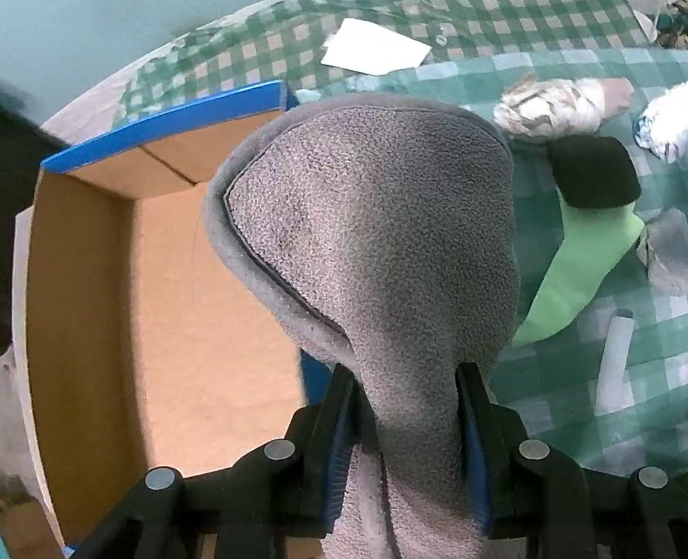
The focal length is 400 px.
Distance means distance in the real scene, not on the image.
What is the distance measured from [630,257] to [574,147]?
101 mm

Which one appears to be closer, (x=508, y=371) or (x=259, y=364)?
(x=508, y=371)

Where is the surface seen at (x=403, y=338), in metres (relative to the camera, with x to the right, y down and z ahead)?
(0.014, 0.014, 0.093)

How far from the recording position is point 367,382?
95mm

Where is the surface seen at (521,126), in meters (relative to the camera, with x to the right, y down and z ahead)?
(0.122, -0.108, 0.247)

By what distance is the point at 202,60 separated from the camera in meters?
0.769

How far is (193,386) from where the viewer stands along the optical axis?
0.313 metres

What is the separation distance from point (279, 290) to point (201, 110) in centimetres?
17.8

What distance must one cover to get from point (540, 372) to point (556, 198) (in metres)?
0.134

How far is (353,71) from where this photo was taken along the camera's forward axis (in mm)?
689

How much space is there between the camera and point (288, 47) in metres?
0.741

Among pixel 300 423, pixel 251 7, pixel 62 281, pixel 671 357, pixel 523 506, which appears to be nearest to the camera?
pixel 523 506

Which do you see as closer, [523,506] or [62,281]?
[523,506]

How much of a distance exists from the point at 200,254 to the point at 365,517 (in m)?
0.275

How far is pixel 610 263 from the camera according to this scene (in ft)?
0.808

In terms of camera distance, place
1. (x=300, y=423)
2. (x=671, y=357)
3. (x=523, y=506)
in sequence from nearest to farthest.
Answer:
1. (x=523, y=506)
2. (x=300, y=423)
3. (x=671, y=357)

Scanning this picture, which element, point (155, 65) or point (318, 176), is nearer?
point (318, 176)

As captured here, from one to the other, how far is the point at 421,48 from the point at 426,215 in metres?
0.712

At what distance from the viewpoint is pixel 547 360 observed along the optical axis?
260 millimetres

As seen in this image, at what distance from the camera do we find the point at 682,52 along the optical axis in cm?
25.5

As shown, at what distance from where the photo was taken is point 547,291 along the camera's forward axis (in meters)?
0.260

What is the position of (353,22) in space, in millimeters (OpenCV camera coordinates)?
(1, -516, 694)

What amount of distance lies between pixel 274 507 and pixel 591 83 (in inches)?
12.55
